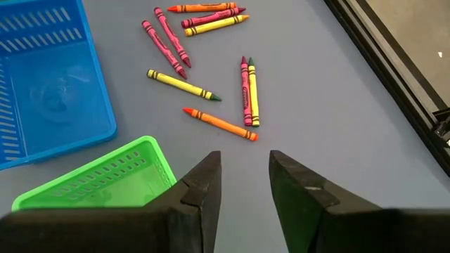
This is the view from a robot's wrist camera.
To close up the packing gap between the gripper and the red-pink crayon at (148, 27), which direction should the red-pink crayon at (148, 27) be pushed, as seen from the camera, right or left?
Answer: Right
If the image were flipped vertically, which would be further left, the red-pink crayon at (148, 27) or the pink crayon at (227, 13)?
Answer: The red-pink crayon
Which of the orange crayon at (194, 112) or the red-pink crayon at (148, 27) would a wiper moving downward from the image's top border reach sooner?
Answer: The red-pink crayon
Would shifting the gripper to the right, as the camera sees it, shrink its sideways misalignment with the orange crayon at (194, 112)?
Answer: No
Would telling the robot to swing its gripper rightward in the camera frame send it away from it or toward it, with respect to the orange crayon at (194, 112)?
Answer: Away from it
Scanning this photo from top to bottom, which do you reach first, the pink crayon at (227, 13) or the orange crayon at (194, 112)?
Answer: The pink crayon
